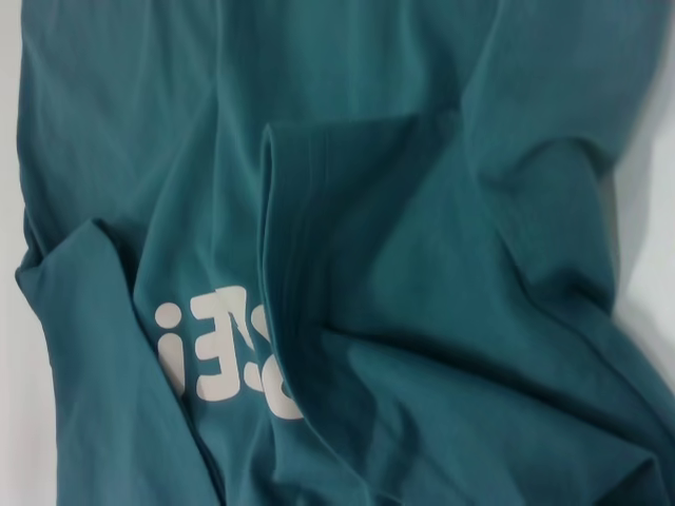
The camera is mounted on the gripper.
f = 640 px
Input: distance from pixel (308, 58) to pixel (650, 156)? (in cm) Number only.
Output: 14.9
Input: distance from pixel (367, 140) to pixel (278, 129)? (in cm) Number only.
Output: 3.2
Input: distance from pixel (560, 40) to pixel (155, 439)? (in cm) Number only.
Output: 26.9
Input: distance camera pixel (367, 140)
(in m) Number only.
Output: 0.215
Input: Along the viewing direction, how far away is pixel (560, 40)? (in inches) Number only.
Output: 7.9
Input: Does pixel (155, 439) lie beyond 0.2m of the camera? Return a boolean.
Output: true
